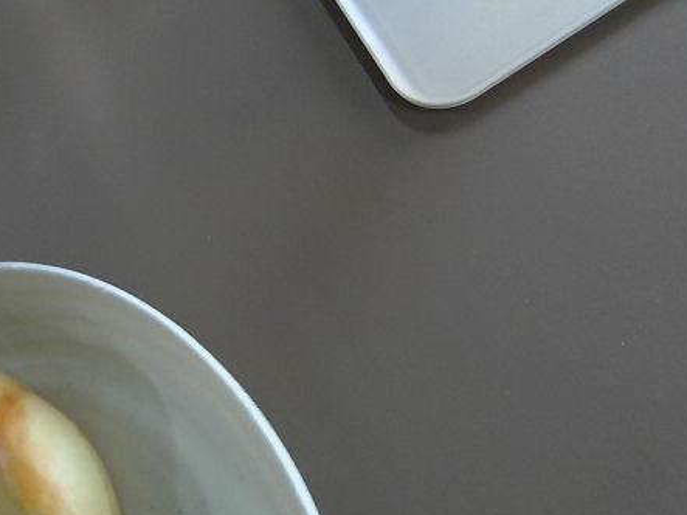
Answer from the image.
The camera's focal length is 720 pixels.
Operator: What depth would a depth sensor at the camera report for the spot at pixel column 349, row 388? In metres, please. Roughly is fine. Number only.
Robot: 0.38
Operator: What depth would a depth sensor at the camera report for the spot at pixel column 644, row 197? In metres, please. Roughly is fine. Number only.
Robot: 0.37
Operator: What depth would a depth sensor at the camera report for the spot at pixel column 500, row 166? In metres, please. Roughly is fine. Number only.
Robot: 0.39
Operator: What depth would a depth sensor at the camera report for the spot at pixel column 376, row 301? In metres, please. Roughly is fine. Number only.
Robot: 0.39
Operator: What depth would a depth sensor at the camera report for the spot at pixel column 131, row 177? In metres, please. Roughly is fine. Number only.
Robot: 0.45
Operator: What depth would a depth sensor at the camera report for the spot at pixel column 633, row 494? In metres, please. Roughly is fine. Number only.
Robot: 0.34
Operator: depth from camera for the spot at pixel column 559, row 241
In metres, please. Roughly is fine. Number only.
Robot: 0.37
